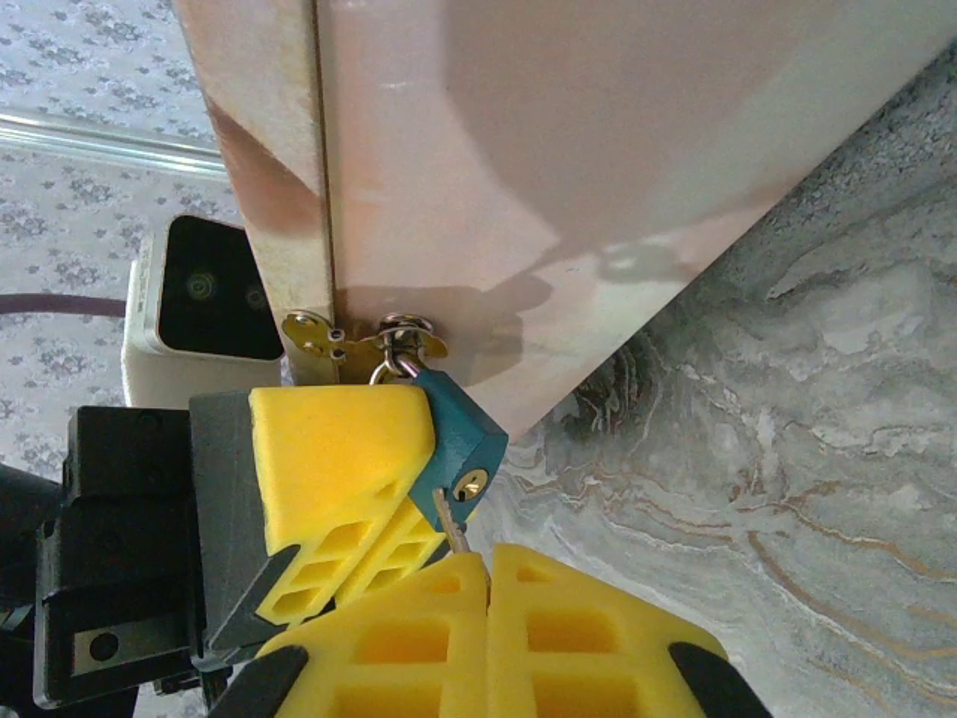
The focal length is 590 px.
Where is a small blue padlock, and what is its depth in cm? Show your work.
Position in the image: (470, 440)
Edge pixels: (449, 376), (464, 521)
Size in the image = sqrt((464 - 449)^2 + (521 - 376)^2) = 146 px
Actual size ≈ 3.0 cm
Depth = focal length * actual size / size in the image = 590 * 3.0 / 146 = 12.1 cm
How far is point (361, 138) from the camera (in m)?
0.078
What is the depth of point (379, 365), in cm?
13.6
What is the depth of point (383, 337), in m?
0.130
